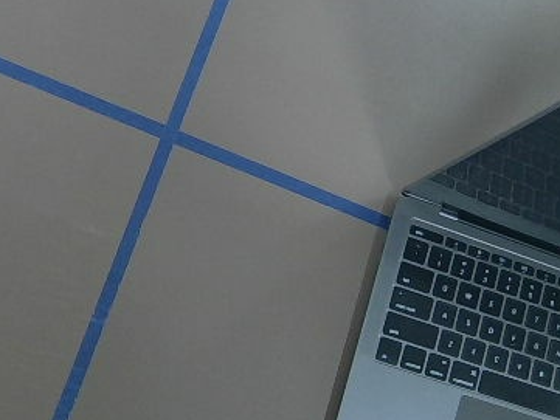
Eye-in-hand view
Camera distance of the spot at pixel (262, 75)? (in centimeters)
52.2
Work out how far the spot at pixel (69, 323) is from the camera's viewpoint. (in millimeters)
468
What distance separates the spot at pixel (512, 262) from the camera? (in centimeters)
55.7
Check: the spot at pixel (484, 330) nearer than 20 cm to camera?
no
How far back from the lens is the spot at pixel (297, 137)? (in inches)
20.7
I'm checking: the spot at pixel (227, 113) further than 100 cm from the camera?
no
